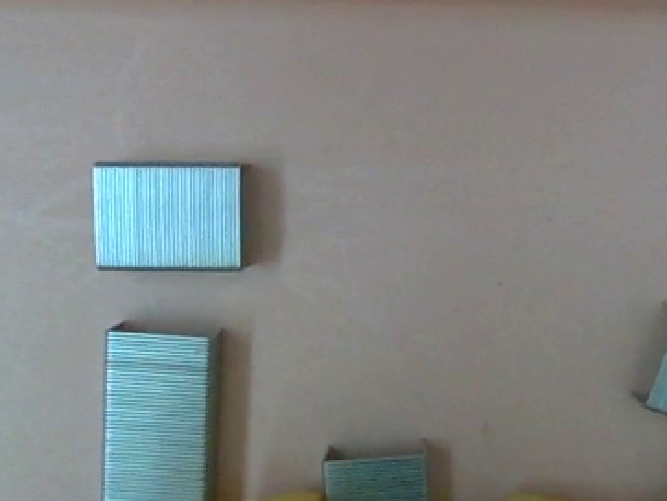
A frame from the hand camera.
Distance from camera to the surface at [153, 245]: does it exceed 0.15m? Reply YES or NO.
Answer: NO
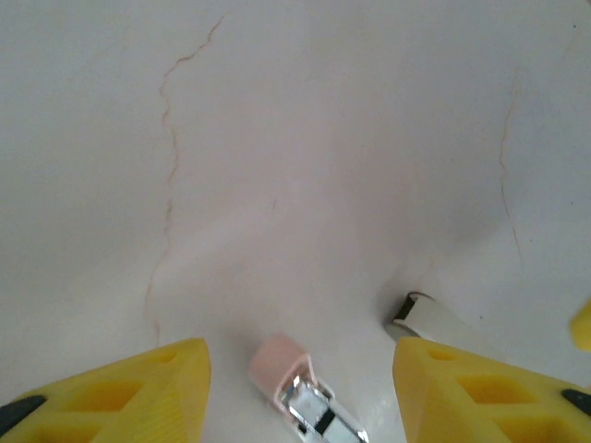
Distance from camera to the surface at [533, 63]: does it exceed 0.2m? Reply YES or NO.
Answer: YES
